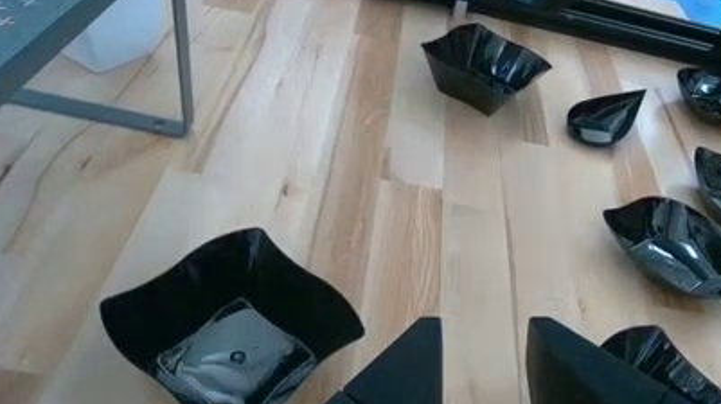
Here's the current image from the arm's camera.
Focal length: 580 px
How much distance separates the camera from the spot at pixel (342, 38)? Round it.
53 centimetres.
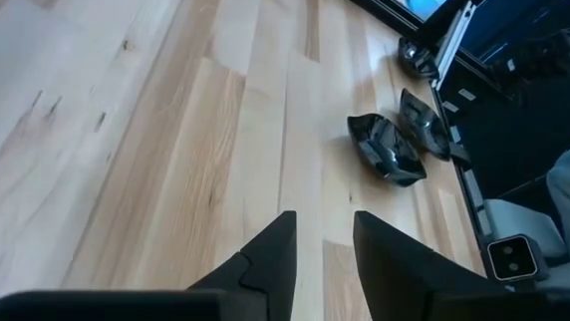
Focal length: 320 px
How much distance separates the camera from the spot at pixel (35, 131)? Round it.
20 centimetres.
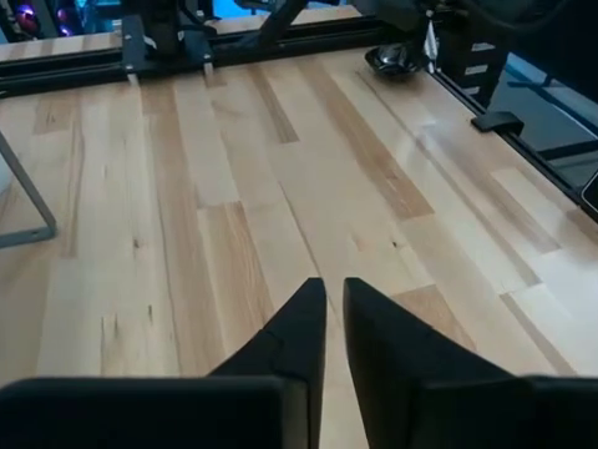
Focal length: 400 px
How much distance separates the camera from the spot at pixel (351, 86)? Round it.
55 centimetres.
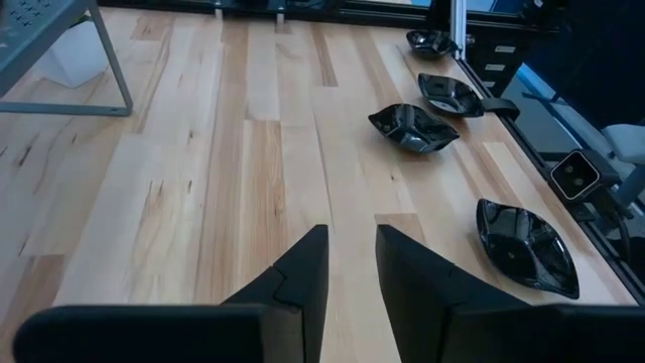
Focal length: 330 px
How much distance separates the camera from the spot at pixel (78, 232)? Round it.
27 centimetres.
